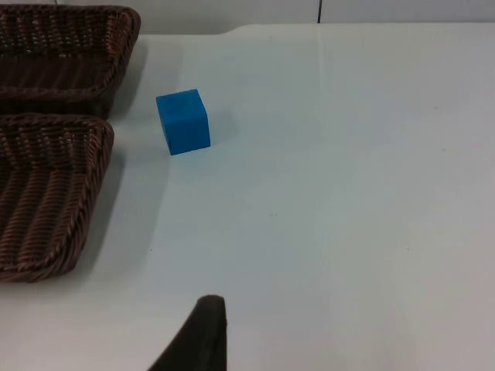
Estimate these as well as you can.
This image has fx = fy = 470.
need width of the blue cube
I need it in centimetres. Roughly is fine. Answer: 5 cm.
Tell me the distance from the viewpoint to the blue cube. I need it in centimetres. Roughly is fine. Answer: 51 cm.
